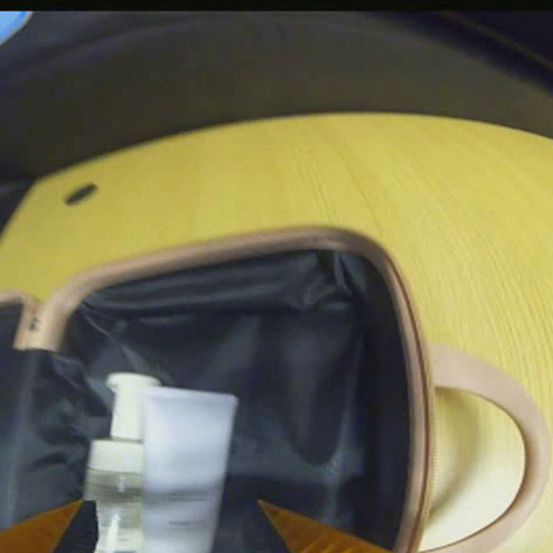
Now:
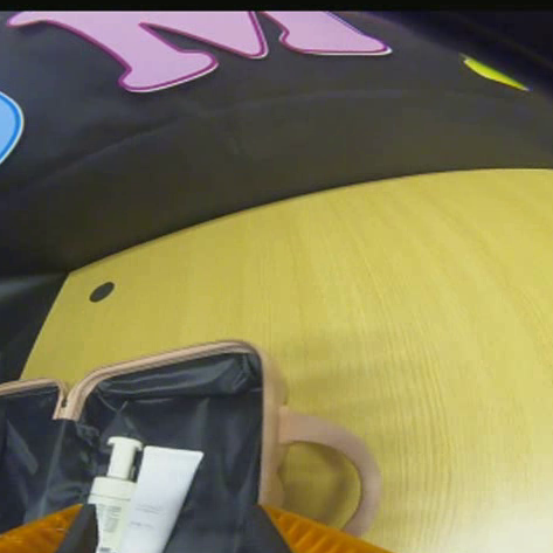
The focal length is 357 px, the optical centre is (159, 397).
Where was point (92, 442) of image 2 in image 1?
[78, 383]
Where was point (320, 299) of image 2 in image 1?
[377, 215]
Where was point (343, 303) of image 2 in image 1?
[404, 223]
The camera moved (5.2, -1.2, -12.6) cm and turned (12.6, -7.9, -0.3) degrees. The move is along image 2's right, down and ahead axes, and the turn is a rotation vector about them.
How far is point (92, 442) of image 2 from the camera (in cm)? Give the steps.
In image 1: (78, 383)
Lens distortion: too large to triangulate
Estimated depth ≈ 41.0 cm
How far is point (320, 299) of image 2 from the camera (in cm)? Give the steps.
In image 1: (377, 215)
Lens distortion: too large to triangulate
Estimated depth ≈ 36.8 cm
